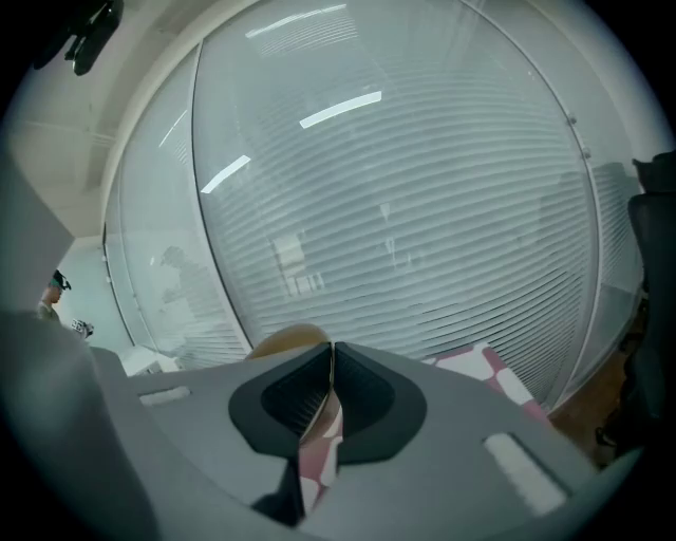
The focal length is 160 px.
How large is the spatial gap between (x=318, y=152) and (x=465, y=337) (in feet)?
1.504

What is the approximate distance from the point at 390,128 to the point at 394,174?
0.288ft

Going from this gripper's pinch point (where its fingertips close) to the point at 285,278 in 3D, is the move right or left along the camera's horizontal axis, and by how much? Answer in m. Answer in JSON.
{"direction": "left", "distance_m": 0.097}

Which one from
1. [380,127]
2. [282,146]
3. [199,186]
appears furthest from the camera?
[199,186]

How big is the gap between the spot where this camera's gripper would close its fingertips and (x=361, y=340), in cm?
23.2

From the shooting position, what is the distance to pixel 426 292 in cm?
26.1

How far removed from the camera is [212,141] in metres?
0.288

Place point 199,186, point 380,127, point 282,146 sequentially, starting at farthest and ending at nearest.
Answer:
1. point 199,186
2. point 282,146
3. point 380,127

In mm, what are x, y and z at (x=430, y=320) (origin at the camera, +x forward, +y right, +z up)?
(269, 178, -104)

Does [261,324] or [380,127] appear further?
[261,324]

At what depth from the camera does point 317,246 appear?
28.7cm

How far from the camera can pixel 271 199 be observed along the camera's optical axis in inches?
11.32

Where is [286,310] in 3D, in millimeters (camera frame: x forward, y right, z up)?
(331, -108, -96)

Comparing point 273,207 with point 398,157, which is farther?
point 273,207

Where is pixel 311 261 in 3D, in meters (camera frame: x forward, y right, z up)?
(0.296, -0.048, 0.008)

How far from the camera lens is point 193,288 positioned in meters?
0.394

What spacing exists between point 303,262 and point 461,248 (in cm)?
28.5

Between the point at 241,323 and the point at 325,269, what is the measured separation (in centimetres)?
27.6

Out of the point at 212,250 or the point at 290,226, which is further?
the point at 212,250

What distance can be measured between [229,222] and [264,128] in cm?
22.1

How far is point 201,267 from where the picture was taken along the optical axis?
36.6 cm

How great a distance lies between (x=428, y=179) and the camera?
0.729ft

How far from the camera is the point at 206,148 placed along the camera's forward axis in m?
0.296

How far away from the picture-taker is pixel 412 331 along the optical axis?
0.920 feet

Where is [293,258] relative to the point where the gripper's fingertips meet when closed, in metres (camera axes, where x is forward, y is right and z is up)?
(0.196, -0.077, 0.068)

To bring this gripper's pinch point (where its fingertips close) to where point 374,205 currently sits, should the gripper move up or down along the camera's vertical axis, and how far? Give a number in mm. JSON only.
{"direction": "up", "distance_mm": 153}

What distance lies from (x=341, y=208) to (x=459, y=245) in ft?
0.702
